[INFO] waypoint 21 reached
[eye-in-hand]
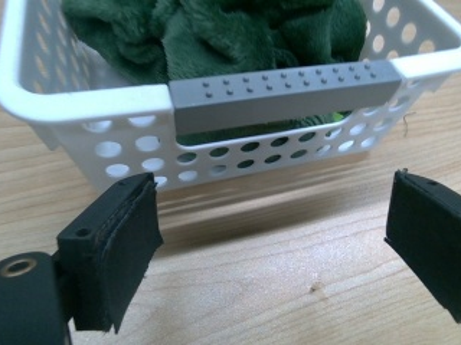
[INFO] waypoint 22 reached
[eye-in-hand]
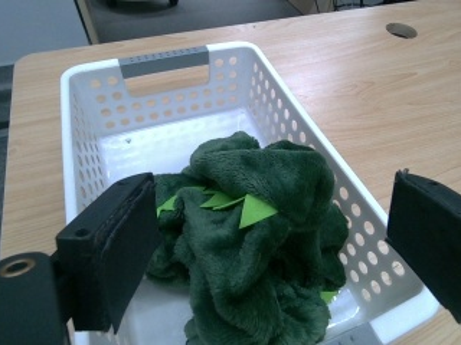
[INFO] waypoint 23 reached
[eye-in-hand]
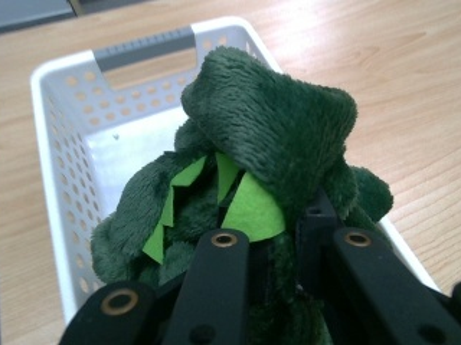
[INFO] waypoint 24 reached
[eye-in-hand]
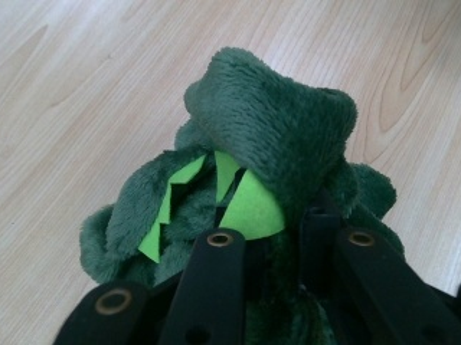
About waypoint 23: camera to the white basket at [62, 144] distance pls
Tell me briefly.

22.5 centimeters or so.

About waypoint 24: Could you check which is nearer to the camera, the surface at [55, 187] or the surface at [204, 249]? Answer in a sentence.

That would be the surface at [204, 249].

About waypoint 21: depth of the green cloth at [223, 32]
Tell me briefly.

Roughly 11.2 centimeters from the viewpoint.

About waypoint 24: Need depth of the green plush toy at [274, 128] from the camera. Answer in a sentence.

I'd estimate 8.4 centimeters.

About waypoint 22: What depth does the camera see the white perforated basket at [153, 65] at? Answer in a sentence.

It's about 27.8 centimeters away.

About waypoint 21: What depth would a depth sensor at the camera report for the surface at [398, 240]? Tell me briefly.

Maybe 9.2 centimeters.

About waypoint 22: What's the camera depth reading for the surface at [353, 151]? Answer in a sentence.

That's 31.5 centimeters.

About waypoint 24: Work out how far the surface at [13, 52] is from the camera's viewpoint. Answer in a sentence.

I'd say 25.2 centimeters.

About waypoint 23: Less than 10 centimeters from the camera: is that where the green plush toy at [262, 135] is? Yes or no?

Yes.

